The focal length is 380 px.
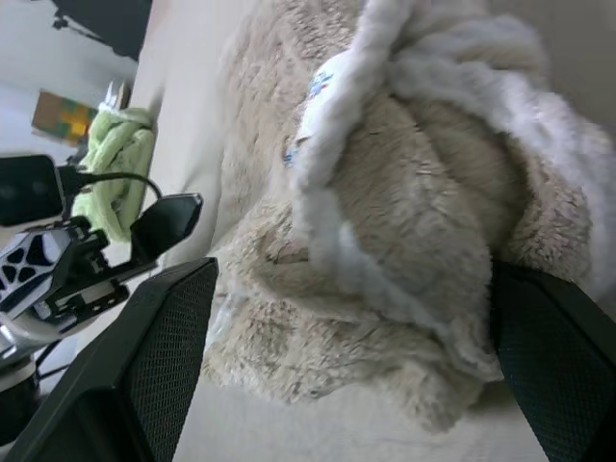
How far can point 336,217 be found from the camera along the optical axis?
8.7 cm

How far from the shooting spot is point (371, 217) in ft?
0.275

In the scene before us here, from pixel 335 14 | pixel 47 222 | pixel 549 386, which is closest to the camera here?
pixel 549 386

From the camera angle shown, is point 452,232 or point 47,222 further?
point 47,222

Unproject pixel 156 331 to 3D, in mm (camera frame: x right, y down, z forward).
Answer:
(-25, 17, 66)

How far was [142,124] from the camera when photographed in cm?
47.6

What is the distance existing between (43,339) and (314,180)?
215 mm

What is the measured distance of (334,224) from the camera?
0.289 ft

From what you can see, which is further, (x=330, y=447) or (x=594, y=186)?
(x=330, y=447)

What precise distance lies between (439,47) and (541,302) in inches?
2.37

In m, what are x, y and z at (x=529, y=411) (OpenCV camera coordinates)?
(0.046, 0.036, 0.076)

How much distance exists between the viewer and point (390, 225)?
82 mm

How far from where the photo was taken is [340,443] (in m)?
0.132

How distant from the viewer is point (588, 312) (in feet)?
0.217

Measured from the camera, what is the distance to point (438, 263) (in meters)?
0.080

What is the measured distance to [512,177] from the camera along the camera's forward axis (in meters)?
0.082

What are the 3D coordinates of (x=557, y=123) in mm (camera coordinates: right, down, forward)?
(51, -21, 75)

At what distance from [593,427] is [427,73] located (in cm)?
7.6

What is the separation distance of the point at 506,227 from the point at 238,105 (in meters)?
0.114

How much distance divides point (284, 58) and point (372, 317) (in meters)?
0.089

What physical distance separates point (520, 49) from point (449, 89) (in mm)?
18

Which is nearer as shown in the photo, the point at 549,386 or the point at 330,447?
the point at 549,386

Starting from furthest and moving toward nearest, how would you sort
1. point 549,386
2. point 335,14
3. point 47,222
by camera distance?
point 47,222 → point 335,14 → point 549,386
